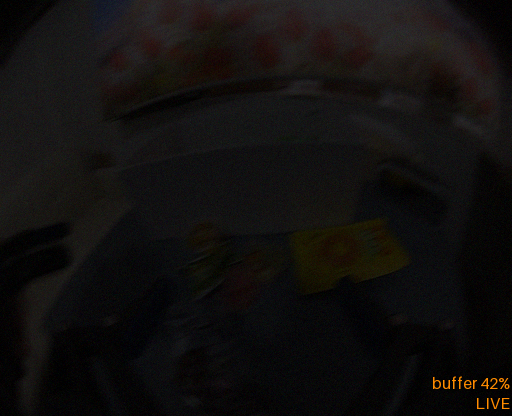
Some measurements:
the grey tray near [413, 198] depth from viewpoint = 25.9 cm.
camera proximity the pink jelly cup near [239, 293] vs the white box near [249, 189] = The pink jelly cup.
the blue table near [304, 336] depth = 15.1 cm.
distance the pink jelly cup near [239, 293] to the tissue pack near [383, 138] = 30.8 cm.
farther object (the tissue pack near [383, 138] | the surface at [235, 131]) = The surface at [235, 131].
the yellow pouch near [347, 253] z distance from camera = 19.4 cm.
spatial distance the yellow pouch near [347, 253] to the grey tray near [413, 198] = 20.5 cm.
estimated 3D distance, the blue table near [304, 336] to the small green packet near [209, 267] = 11.2 cm.
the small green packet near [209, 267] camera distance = 18.7 cm.
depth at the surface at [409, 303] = 14.6 cm.
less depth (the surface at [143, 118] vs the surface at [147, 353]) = The surface at [147, 353].
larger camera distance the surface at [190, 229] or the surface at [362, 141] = The surface at [190, 229].
